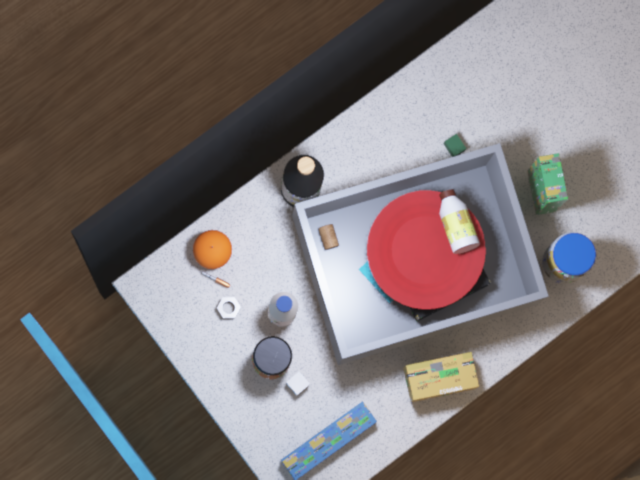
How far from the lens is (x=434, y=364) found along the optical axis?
4629mm

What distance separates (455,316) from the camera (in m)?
4.711

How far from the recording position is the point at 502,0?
479.5 cm

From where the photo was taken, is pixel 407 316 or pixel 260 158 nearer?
pixel 407 316

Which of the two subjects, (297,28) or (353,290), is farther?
(297,28)

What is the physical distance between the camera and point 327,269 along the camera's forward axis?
471.2 cm

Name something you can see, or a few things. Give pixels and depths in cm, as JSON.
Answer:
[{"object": "box", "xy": [547, 184], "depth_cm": 457.3}, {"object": "bottle", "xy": [457, 223], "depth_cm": 456.9}]

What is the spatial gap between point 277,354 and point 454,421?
3.616 feet

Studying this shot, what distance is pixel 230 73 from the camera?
5671 millimetres

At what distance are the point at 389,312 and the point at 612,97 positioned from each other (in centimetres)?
60.7

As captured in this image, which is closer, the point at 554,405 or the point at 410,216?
the point at 410,216

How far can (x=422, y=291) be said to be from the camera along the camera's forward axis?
4.619 metres

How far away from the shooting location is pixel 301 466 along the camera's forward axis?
463.2 cm

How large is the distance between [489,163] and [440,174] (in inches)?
3.94

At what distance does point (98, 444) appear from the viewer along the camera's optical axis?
218.66 inches

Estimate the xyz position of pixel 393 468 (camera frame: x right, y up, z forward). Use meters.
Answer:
(0.167, -0.519, 5.575)

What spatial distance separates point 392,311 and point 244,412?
0.343 meters

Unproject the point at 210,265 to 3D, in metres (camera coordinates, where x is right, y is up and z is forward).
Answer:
(-0.207, -0.048, 4.654)
